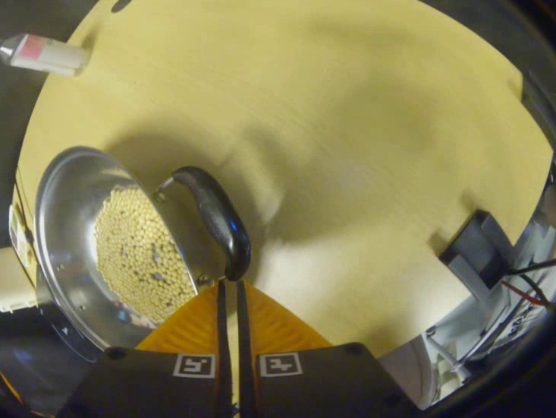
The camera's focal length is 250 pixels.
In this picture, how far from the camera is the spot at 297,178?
18.2 cm.
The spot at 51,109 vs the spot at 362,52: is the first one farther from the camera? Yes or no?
Yes.
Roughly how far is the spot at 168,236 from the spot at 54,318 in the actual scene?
My estimate is 42.6 cm.
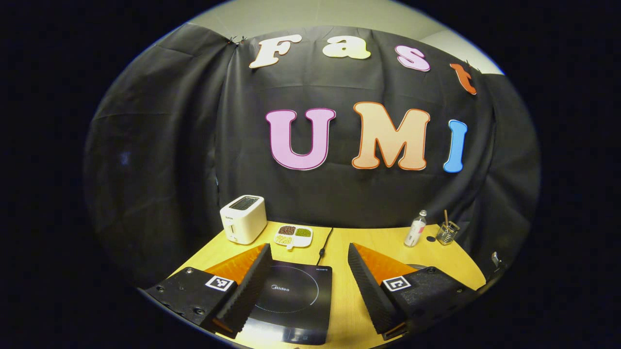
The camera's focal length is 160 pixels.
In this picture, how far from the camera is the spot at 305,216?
71.9 cm.
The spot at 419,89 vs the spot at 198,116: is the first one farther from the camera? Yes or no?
No.
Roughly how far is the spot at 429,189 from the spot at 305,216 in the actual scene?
My estimate is 61.9 cm.
